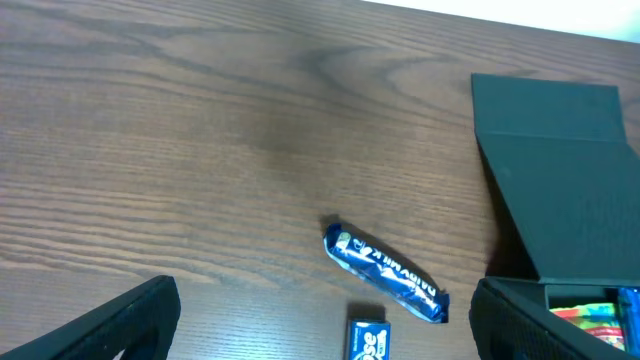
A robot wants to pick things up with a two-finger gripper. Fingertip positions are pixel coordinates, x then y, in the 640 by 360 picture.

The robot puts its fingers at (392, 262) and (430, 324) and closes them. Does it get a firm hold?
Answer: No

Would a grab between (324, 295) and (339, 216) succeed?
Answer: No

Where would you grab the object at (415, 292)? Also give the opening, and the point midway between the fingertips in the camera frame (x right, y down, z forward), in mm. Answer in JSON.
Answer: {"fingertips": [[370, 297], [395, 251]], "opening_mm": 53, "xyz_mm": [63, 96, 332]}

